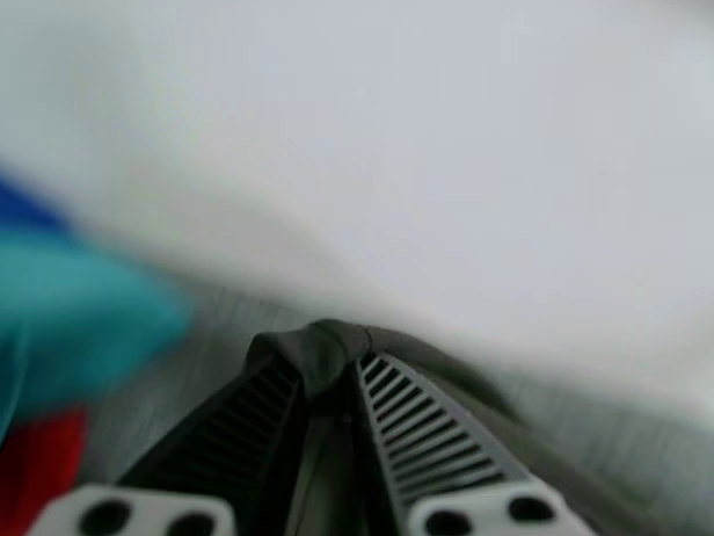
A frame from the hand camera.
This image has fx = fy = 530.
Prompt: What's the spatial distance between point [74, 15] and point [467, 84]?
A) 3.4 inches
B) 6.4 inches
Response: B)

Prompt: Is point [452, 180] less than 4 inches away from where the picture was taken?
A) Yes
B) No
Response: B)

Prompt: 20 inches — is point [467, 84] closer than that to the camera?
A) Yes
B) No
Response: A)

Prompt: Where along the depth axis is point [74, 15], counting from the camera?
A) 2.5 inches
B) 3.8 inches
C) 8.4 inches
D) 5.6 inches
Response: C)

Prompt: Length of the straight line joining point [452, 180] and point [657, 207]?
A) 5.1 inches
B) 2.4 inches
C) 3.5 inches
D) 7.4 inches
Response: C)

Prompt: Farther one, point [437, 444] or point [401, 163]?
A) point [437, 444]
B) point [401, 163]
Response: B)

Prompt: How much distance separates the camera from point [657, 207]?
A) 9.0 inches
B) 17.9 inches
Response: A)

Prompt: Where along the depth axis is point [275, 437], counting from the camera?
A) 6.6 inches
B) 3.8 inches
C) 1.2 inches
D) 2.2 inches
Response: B)

